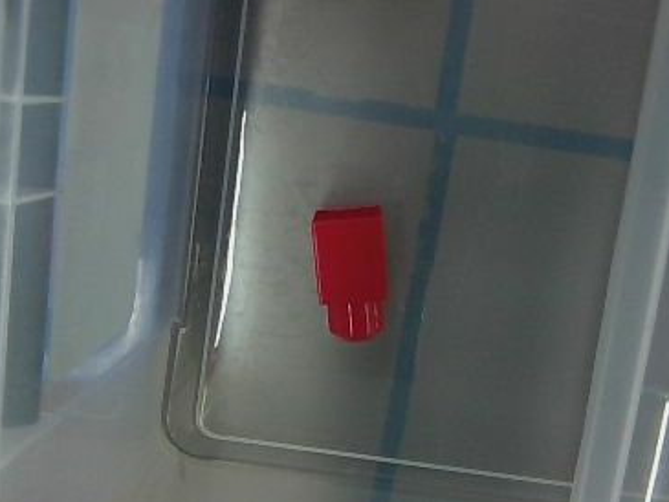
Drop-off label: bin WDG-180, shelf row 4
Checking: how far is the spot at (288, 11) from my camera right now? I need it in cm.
From where the picture was taken, the spot at (288, 11) is about 38.2 cm away.
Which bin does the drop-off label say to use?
WDG-180
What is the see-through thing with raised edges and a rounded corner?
A clear plastic container
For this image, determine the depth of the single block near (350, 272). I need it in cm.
In this image, the depth of the single block near (350, 272) is roughly 37.1 cm.
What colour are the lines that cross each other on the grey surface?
Blue
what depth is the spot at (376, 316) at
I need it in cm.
The estimated depth of the spot at (376, 316) from the camera is 37.9 cm.
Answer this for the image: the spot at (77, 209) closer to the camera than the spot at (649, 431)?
Yes.
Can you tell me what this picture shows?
A small red plastic-looking piece lies in a clear plastic container, with crossing blue lines visible on the grey surface beneath it.
